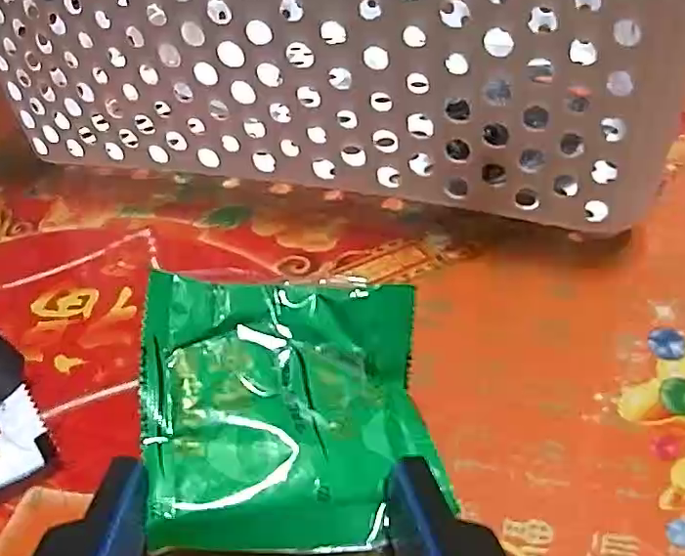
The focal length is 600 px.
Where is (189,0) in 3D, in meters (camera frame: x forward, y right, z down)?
(0.165, -0.044, -0.086)

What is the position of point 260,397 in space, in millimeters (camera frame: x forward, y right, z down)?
(131, -18, 27)

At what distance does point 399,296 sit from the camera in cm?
14.8

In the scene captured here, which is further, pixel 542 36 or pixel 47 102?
pixel 47 102

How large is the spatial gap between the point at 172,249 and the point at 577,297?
14.2cm

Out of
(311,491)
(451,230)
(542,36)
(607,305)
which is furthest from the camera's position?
(451,230)

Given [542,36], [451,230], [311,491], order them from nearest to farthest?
[311,491] → [542,36] → [451,230]

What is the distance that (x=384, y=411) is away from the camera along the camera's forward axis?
0.461 ft

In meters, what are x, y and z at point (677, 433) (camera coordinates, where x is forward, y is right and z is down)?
(0.142, 0.093, 0.040)

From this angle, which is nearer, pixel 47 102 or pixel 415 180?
pixel 415 180

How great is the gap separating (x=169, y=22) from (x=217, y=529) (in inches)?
5.86

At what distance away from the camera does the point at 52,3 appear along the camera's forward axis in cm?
17.9

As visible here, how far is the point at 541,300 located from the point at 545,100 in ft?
0.202

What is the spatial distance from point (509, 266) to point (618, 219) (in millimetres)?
41

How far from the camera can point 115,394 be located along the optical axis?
0.164m

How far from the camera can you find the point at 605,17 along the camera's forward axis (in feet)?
0.442

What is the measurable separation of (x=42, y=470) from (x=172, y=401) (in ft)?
0.175

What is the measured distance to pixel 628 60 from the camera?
0.142m

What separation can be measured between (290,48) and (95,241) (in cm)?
11.1

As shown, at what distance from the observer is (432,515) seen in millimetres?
102

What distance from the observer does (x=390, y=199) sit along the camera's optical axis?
8.89 inches

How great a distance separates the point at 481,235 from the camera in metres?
0.208
